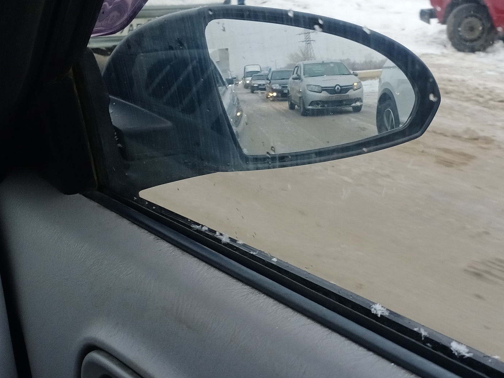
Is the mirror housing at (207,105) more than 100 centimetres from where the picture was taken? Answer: nope
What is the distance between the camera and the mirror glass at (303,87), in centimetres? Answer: 64.1 centimetres
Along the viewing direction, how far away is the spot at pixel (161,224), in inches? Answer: 26.6 inches
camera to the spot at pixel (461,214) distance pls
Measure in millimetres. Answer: 576 millimetres
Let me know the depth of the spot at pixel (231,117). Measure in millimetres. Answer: 690 millimetres
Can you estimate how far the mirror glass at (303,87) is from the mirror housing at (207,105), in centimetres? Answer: 9.2 centimetres
